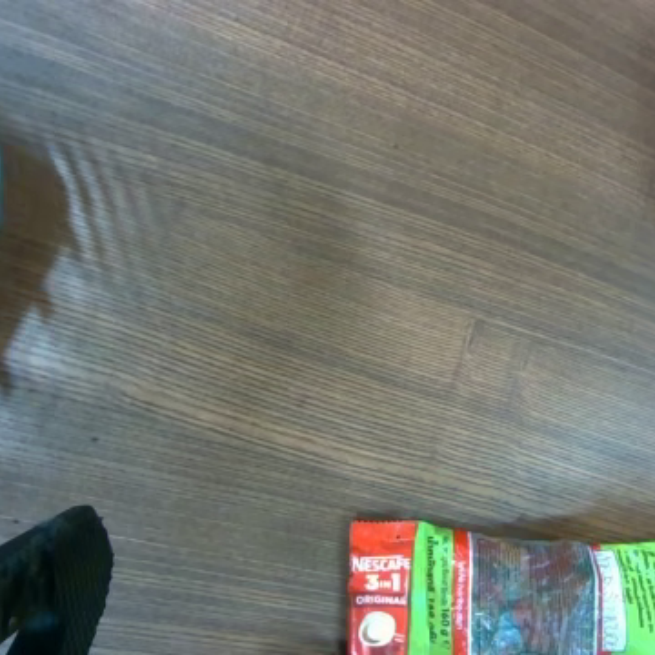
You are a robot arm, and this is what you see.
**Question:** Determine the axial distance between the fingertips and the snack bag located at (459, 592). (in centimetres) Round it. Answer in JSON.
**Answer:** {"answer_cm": 15}

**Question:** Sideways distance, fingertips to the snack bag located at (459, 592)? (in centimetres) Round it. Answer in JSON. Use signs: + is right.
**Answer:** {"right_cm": 3}

